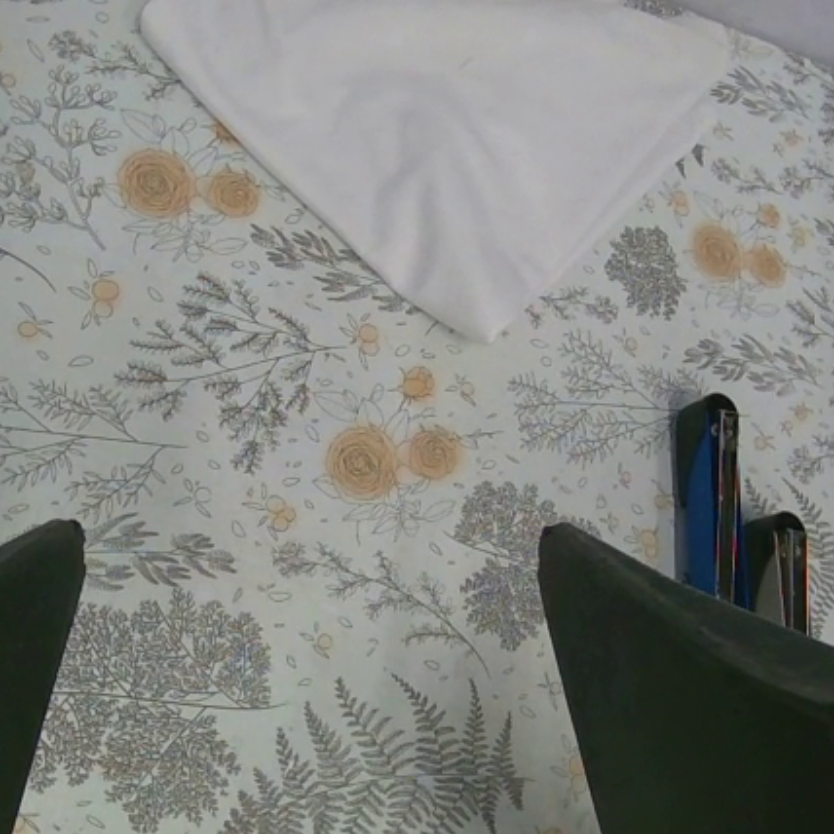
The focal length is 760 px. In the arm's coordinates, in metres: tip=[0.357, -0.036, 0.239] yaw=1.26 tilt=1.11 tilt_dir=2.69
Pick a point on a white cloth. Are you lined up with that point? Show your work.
White cloth: pixel (470, 119)
Where the gripper would land if lowered vertically: (183, 580)
Error right in the picture ≈ 0.151 m
Error up in the picture ≈ 0.266 m
Picture right, in the arm's axes = (cos(yaw), sin(yaw)) = (cos(1.26), sin(1.26)) = (0.306, 0.952)
Picture up, in the arm's axes = (-sin(yaw), cos(yaw)) = (-0.952, 0.306)
Move = error right · picture right + error up · picture up = 0.151 · (0.306, 0.952) + 0.266 · (-0.952, 0.306) = (-0.207, 0.225) m
Goal = tip + move = (0.357, -0.036) + (-0.207, 0.225) = (0.150, 0.189) m
Length of the move = √((-0.207)² + 0.225²) = 0.306 m
Lined up (within 0.02 m)? 0.306 ≥ 0.02, so no
